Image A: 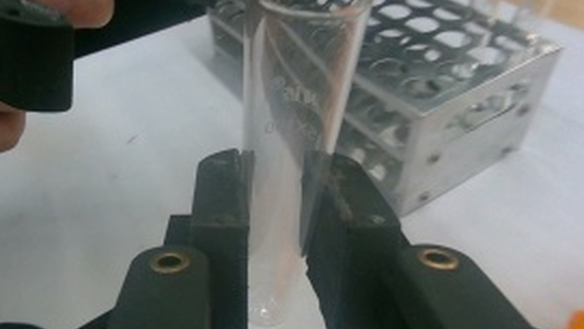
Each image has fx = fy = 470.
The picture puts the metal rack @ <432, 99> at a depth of 24.0 cm.
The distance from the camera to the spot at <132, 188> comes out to 30.8 cm.
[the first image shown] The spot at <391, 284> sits 7.8 cm from the camera.
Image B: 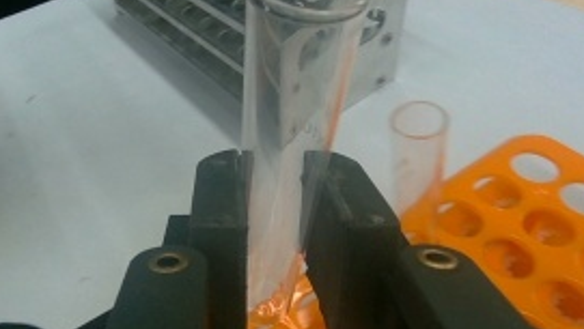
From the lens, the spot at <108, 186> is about 27.6 cm away.
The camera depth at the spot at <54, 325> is 21.3 cm.
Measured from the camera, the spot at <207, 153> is 29.2 cm away.
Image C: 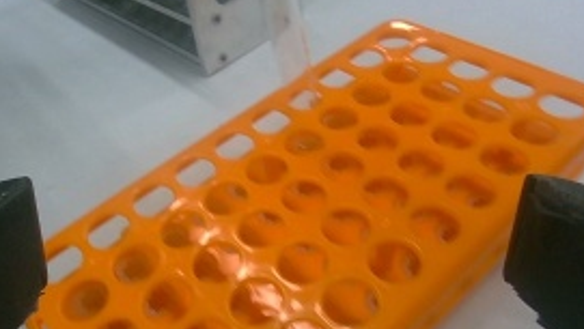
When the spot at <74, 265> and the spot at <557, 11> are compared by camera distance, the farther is the spot at <557, 11>.
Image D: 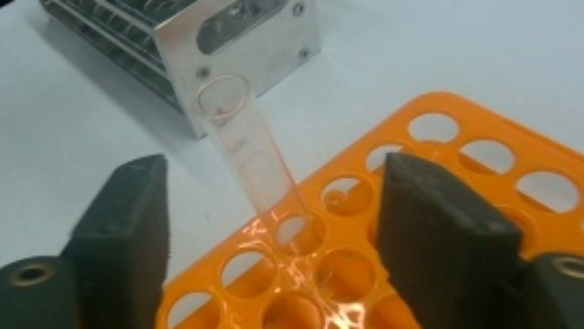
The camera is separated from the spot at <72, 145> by 28.7 cm.
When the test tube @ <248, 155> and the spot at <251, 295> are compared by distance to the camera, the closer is the test tube @ <248, 155>.
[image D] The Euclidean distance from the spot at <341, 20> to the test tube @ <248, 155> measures 22.6 cm.
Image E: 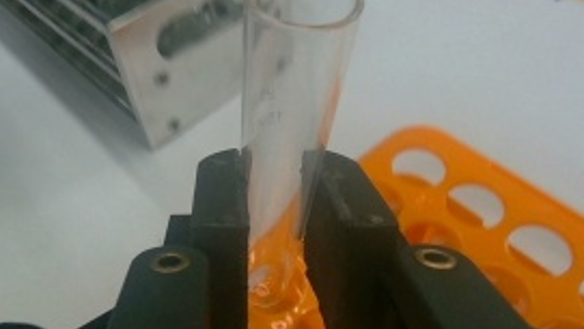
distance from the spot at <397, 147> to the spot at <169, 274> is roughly 12.2 cm
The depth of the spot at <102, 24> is 19.0 cm.
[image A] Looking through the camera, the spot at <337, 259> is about 8.2 cm away.
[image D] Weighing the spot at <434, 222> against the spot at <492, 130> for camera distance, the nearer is the spot at <434, 222>.
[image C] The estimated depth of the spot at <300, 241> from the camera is 17.5 cm.
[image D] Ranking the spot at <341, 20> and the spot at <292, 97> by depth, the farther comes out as the spot at <341, 20>.
